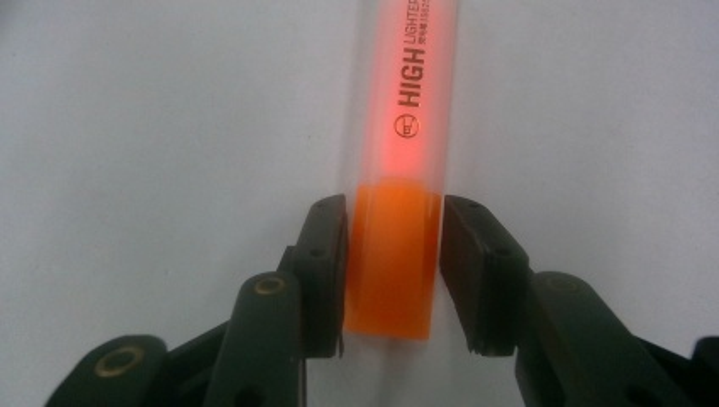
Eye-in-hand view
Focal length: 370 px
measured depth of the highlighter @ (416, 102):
8.8 centimetres
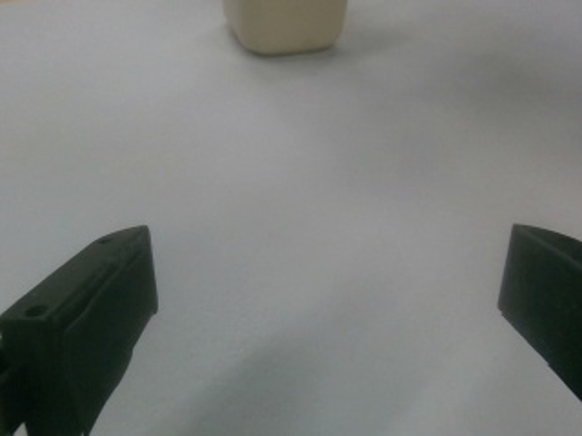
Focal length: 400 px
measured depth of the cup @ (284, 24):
26.8 centimetres
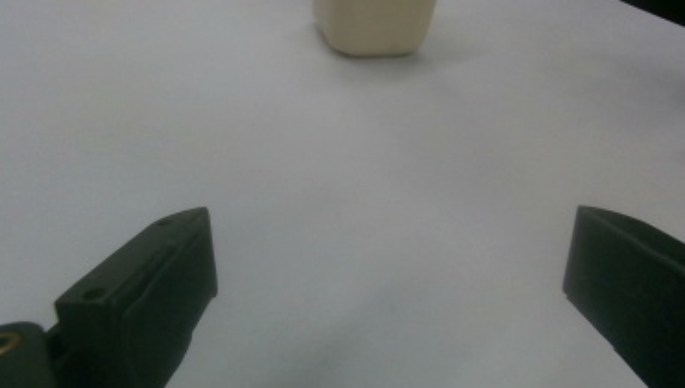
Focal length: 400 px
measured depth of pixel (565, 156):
25.5 centimetres
